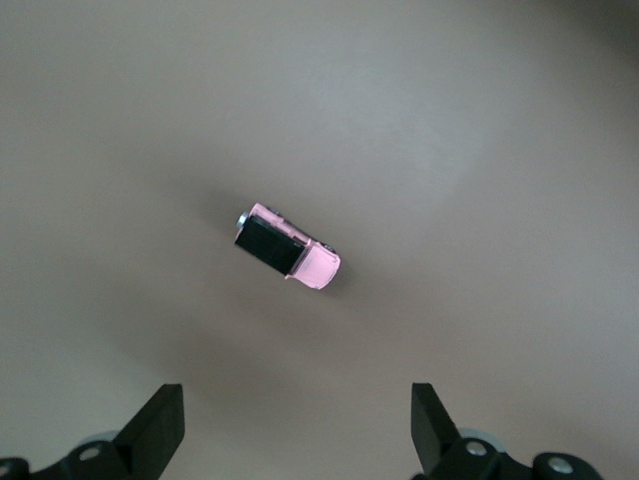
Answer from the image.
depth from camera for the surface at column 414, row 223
Maybe 48.1 centimeters.
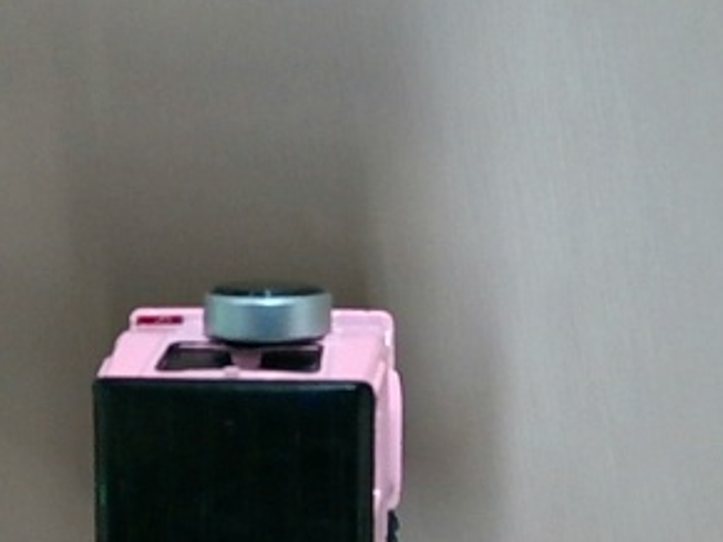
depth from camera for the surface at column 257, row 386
Maybe 12.7 centimeters.
